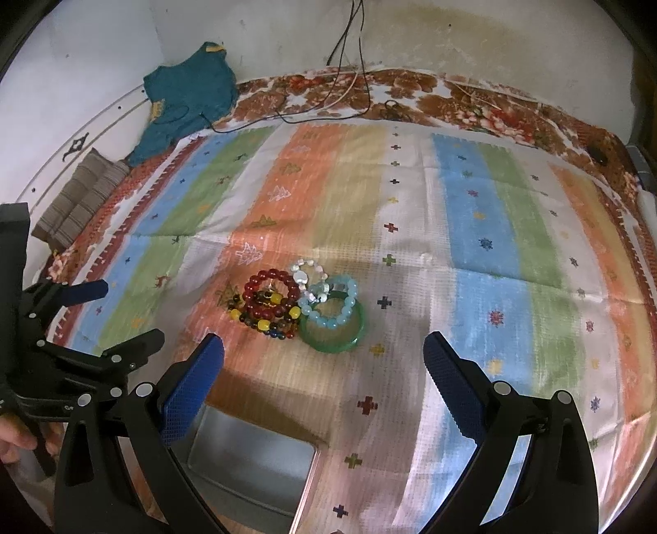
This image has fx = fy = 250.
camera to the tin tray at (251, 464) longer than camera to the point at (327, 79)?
No.
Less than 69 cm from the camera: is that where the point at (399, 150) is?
Yes.
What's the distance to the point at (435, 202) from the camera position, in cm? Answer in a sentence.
The depth of the point at (435, 202) is 36.0 cm.
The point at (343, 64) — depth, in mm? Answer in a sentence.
The z-distance from the camera to the point at (343, 64) is 691 mm.
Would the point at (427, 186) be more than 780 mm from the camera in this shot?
No.
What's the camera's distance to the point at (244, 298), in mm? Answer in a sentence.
From where the picture was taken, the point at (244, 298) is about 294 mm away.
